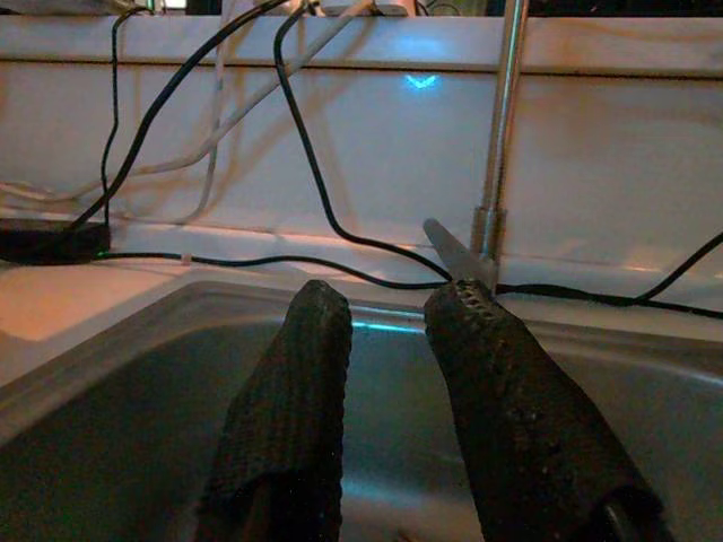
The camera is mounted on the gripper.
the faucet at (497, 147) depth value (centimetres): 35
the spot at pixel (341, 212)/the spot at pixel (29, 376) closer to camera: spot at pixel (29, 376)
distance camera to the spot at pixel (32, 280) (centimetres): 42
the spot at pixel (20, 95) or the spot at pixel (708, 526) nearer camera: spot at pixel (708, 526)
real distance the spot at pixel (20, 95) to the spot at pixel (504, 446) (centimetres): 59
